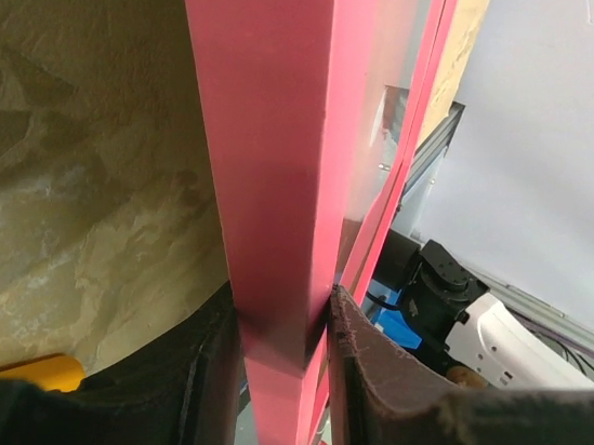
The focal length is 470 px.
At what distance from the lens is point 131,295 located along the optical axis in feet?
0.70

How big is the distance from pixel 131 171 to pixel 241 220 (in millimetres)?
97

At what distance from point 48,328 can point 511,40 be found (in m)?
0.63

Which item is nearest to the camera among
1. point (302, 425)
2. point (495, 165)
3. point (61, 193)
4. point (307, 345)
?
point (307, 345)

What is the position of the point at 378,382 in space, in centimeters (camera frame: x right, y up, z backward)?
(1.3, -2.5, -7.1)

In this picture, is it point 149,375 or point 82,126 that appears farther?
point 82,126

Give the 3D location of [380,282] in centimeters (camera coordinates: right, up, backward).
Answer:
(9.3, -6.7, -51.6)

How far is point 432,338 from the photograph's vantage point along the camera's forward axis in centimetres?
48.7

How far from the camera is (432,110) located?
54.4 cm

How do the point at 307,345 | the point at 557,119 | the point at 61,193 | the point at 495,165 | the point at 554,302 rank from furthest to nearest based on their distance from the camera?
the point at 554,302
the point at 495,165
the point at 557,119
the point at 61,193
the point at 307,345

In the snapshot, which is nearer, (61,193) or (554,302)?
(61,193)

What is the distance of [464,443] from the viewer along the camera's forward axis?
3.2cm

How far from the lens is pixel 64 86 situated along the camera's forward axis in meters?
0.14

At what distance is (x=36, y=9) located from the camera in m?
0.12

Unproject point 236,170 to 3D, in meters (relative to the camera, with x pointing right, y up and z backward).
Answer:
(-0.011, 0.010, -0.085)

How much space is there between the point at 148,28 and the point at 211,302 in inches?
3.61

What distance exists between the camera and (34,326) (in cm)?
17.2

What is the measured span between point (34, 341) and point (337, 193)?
0.14m

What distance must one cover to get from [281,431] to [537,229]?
0.68m

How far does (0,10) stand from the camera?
0.11 meters

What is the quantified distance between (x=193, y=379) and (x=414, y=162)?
0.58 meters

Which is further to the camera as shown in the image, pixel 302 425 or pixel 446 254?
pixel 446 254

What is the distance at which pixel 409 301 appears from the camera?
1.632 feet
